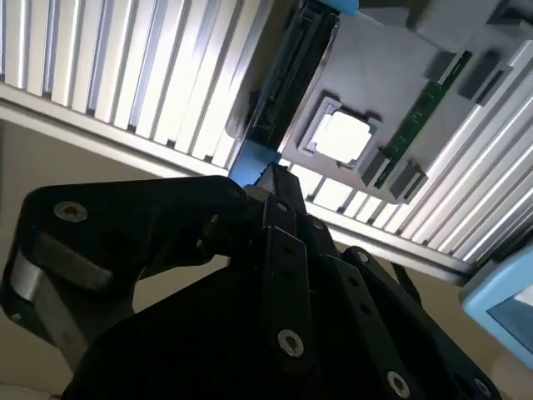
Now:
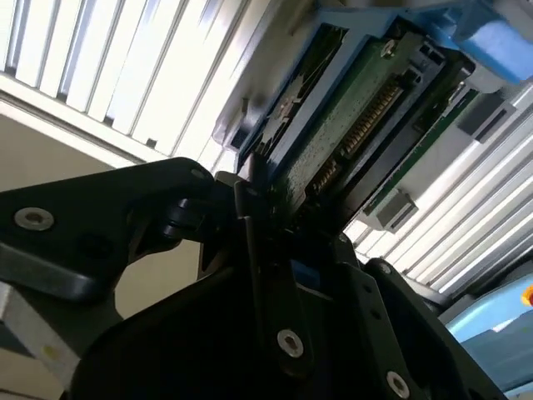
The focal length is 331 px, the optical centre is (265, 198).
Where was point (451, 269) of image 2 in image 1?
[472, 236]
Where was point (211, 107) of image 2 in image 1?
[221, 103]
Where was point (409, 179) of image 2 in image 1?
[417, 150]
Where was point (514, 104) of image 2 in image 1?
[511, 64]
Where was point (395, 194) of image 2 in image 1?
[405, 166]
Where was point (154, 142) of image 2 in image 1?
[173, 143]
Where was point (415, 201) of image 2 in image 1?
[426, 170]
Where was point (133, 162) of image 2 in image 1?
[157, 163]
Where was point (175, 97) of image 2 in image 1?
[188, 98]
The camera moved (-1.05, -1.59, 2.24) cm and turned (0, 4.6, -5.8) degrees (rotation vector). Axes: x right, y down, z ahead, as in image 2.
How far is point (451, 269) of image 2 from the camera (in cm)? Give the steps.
Match in image 1: (472, 236)
Lens distortion: small
Corrected for the turn = (472, 236) rotated by (0, -4.6, 5.8) degrees = (432, 253)
Parallax in x = 432 − 451 = -19 px
Pixels from centre = 432 − 265 = 167 px
Depth = (focal length × move right − pixels from centre × move ahead) / parallax = (331 × (-1.05) − 167 × 2.24) / (-19) = (-347.55 − 374.08) / (-19) = -721.63 / (-19) = 38.0 cm
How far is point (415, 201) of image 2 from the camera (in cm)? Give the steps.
Match in image 1: (426, 170)
Lens distortion: small
Corrected for the turn = (426, 170) rotated by (0, -4.6, 5.8) degrees = (396, 186)
Parallax in x = 396 − 415 = -19 px
Pixels from centre = 396 − 265 = 131 px
Depth = (focal length × move right − pixels from centre × move ahead) / parallax = (331 × (-1.05) − 131 × 2.24) / (-19) = (-347.55 − 293.44) / (-19) = -640.99 / (-19) = 33.7 cm
